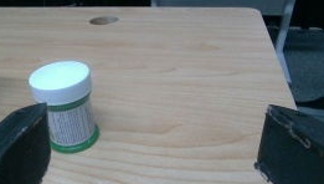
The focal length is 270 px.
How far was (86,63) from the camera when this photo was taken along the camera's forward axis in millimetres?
317

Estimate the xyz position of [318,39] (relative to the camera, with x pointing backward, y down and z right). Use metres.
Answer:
(-1.958, -0.347, 1.030)

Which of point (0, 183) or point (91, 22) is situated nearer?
point (0, 183)

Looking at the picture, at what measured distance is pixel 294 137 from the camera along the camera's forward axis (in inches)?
3.23

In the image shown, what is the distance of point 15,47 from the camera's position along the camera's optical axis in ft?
1.185

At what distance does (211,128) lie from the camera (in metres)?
0.212

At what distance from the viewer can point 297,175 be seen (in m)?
0.081

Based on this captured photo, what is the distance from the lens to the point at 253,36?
14.89 inches

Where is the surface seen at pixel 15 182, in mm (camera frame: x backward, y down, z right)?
(-66, 24, -39)

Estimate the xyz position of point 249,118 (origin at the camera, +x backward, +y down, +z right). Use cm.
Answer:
(-22.4, 2.2, 6.9)

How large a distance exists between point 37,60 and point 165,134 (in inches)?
8.33

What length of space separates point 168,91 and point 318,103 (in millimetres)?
1154

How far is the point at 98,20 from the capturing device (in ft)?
1.506

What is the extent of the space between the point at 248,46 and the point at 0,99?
28.8cm

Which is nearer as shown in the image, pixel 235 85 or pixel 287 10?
pixel 235 85

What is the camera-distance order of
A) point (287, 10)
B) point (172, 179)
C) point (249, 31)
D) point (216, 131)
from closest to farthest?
point (172, 179)
point (216, 131)
point (249, 31)
point (287, 10)

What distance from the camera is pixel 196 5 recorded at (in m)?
1.683

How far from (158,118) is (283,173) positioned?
0.142 m

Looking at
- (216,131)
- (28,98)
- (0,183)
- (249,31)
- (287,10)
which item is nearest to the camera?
(0,183)

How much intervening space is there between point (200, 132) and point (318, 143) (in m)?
0.135

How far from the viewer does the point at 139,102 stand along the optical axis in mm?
243

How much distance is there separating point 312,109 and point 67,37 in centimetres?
113.4

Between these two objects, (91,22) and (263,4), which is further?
(263,4)
